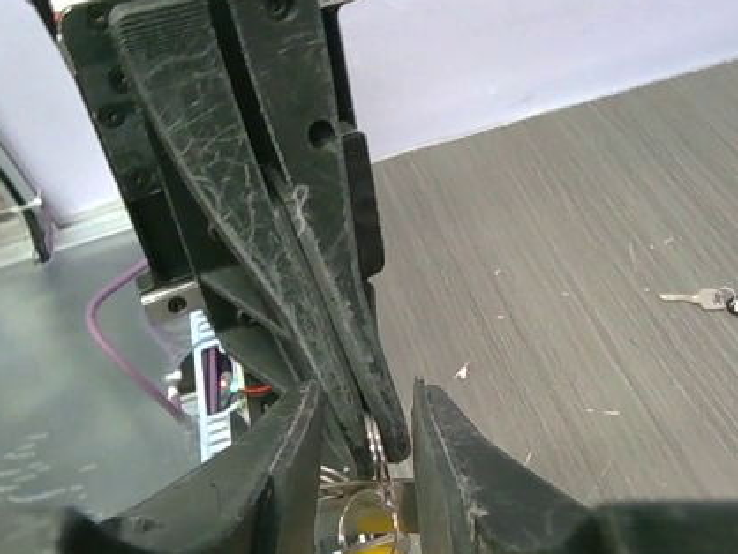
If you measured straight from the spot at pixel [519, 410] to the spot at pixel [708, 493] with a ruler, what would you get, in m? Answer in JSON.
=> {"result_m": 0.152}
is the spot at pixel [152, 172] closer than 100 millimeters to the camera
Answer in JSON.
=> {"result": false}
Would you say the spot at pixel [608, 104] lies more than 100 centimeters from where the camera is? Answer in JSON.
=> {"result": false}
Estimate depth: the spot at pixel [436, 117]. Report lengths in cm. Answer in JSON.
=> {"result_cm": 87.7}
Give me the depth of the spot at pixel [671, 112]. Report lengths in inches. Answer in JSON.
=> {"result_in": 31.1}
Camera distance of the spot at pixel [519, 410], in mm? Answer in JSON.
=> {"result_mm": 568}
